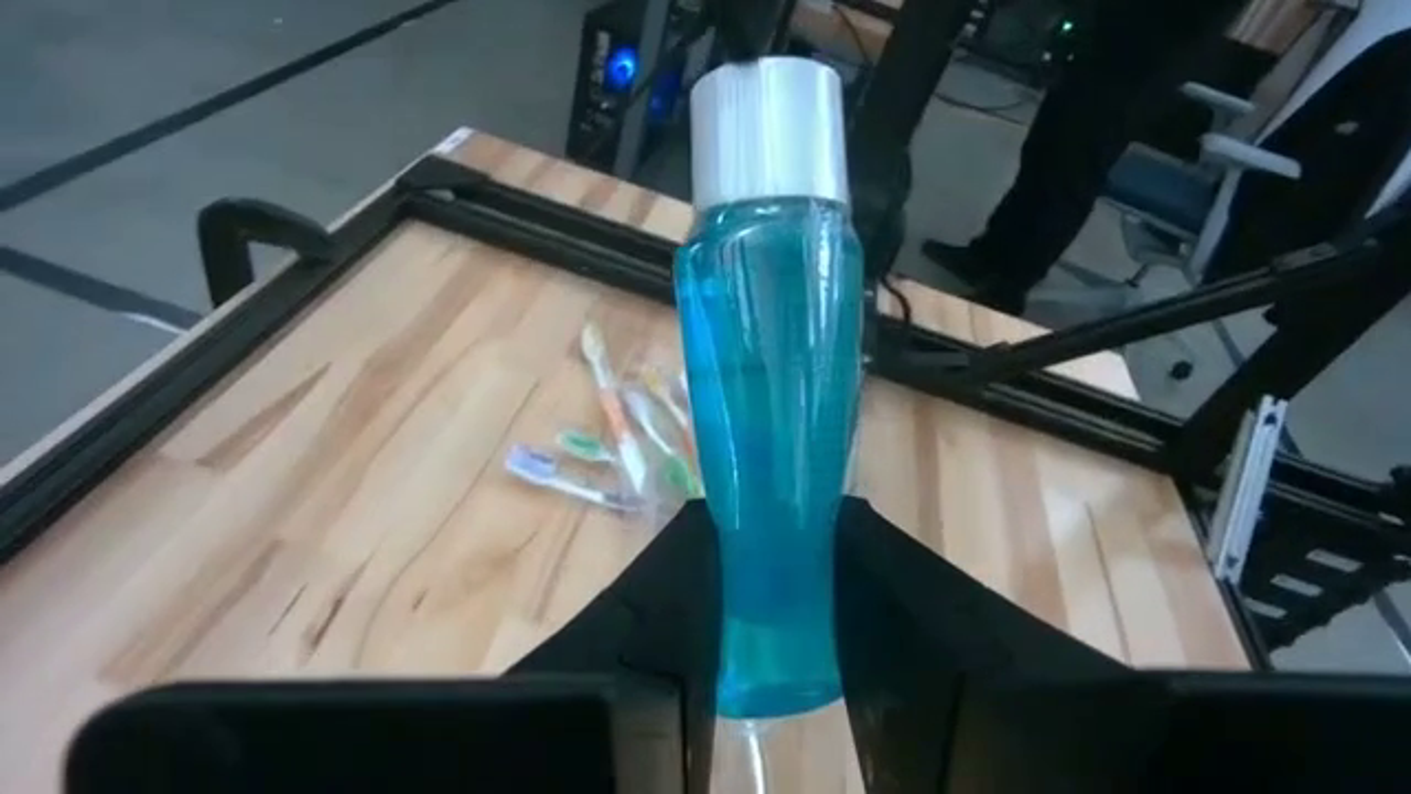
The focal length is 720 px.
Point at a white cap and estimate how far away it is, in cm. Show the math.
Position in the image: (766, 102)
Edge pixels: (692, 135), (842, 128)
Apparent span = √((842 − 692)² + (135 − 128)²) = 150 px
True span ≈ 2.0 cm
Distance from the camera = focal length × true span / apparent span = 720 × 2.0 / 150 = 9.6 cm
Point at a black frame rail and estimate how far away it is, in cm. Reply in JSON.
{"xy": [1339, 508], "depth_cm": 63.5}
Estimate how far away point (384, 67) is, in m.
2.61
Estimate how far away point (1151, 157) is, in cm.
235.6
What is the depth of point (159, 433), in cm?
40.8
